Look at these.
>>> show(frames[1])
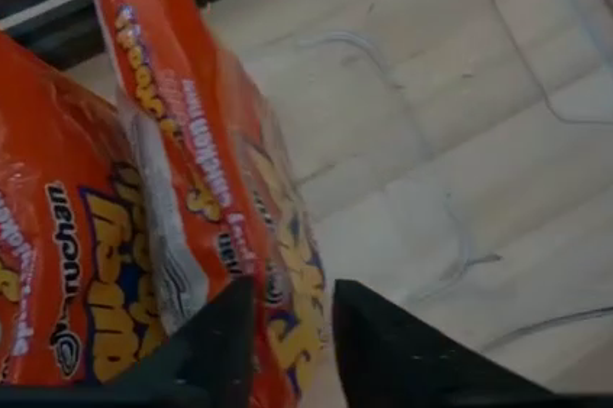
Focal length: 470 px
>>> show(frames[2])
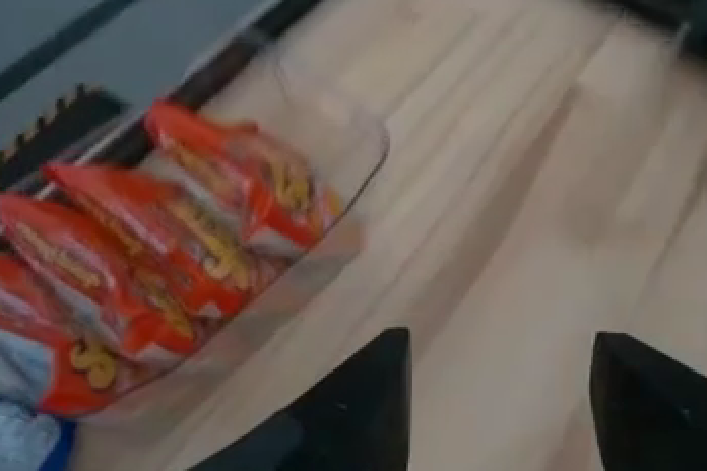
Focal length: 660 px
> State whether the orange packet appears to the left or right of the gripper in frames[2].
left
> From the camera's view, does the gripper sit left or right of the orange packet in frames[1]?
right
